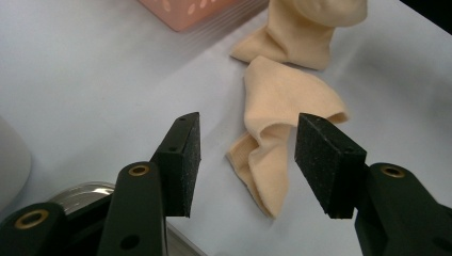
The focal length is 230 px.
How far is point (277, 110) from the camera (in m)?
0.164
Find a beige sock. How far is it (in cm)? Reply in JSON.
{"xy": [286, 93], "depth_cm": 17.2}
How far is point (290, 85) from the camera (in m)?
0.175
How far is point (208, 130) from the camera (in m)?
0.176
